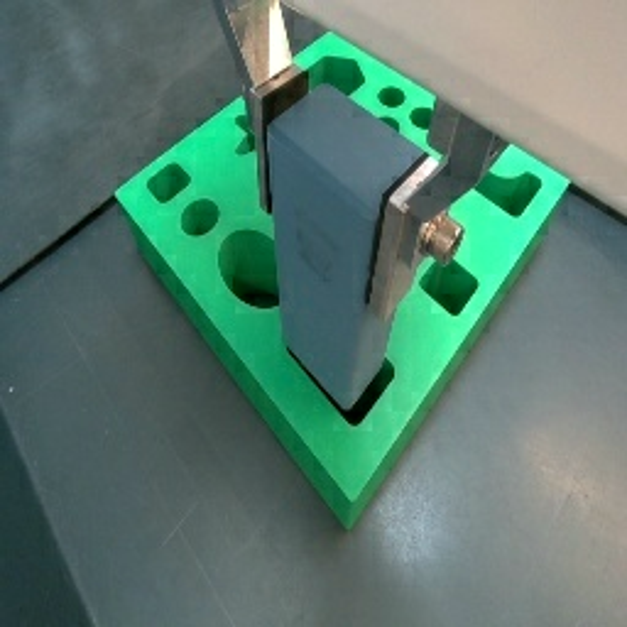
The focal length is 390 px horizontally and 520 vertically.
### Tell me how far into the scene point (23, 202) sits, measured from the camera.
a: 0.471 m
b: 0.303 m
b: 0.303 m

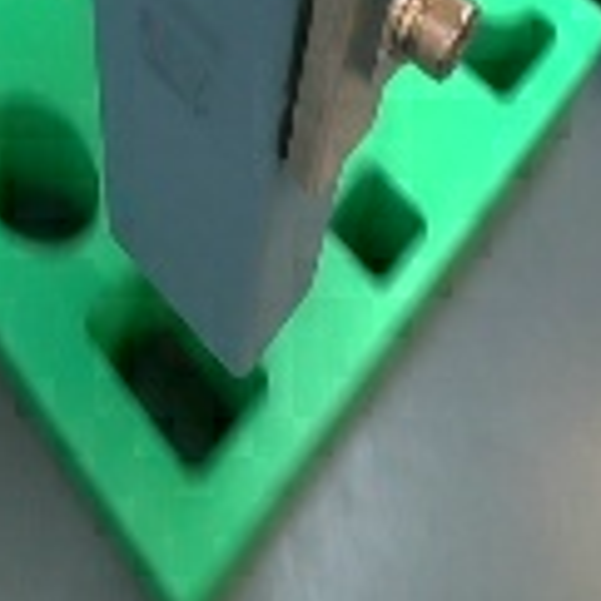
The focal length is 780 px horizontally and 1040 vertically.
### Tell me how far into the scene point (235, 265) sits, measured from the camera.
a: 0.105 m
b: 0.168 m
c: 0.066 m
b: 0.168 m

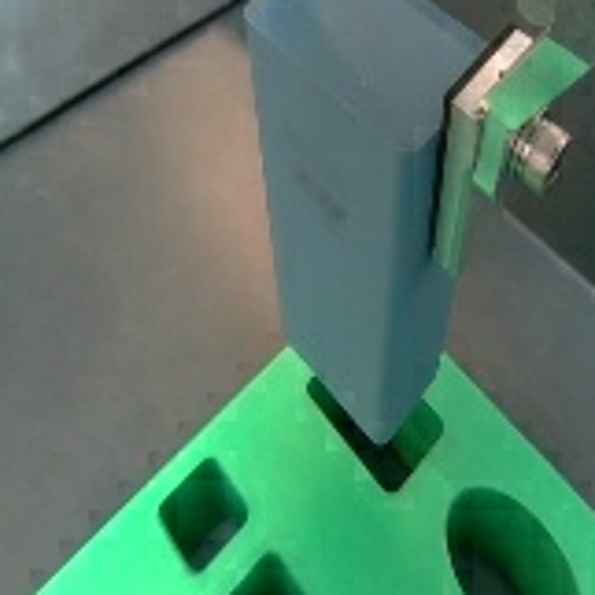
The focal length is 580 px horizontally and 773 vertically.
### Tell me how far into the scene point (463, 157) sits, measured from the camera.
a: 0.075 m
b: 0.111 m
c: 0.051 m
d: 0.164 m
b: 0.111 m

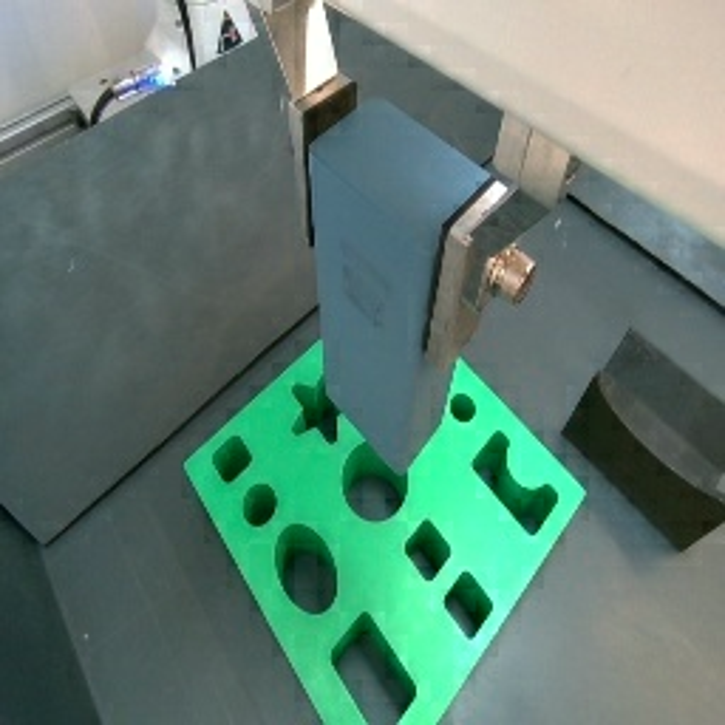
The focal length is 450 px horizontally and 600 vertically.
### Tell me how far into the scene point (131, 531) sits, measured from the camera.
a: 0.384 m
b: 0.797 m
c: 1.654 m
a: 0.384 m

